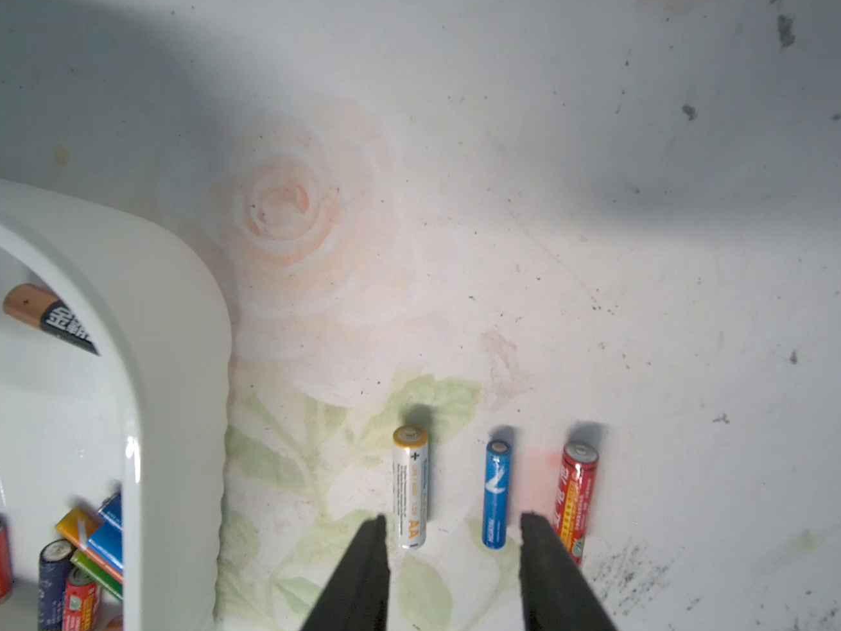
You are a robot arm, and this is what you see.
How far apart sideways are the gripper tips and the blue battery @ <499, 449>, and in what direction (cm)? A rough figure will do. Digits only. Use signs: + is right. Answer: 2
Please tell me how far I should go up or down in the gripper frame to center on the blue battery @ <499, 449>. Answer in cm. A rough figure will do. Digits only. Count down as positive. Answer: 4
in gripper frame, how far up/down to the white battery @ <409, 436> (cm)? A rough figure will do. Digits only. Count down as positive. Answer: 4
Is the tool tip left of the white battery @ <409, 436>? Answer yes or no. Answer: No
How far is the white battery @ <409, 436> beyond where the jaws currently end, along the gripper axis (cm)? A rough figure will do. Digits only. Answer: 7
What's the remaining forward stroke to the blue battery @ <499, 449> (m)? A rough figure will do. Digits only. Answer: 0.07
